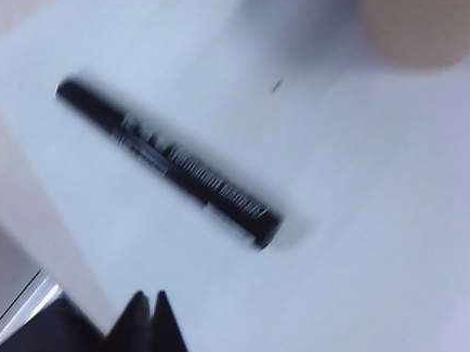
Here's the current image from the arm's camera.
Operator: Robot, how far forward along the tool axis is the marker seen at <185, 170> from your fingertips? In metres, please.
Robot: approx. 0.122 m
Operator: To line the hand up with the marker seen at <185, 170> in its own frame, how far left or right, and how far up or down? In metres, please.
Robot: 0.001 m to the left, 0.067 m down
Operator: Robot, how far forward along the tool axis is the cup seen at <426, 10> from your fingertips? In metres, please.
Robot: approx. 0.115 m
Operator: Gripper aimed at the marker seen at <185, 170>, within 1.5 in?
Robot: nope
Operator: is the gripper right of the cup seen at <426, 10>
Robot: nope
